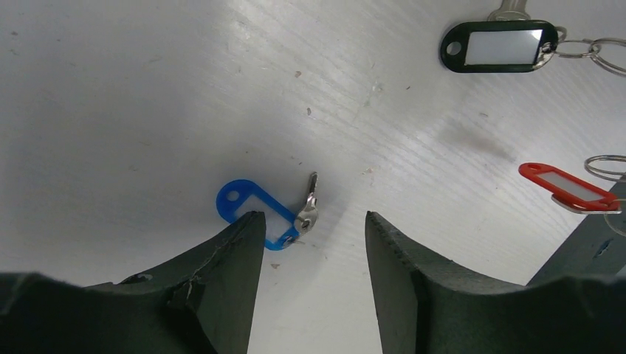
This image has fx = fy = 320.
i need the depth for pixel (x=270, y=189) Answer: About 15.5 cm.
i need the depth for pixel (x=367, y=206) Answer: About 17.9 cm.
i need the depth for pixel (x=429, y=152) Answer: About 17.7 cm.
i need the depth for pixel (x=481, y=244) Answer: About 23.0 cm.
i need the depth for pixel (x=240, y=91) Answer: About 13.0 cm.
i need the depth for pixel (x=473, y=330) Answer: About 5.2 cm.
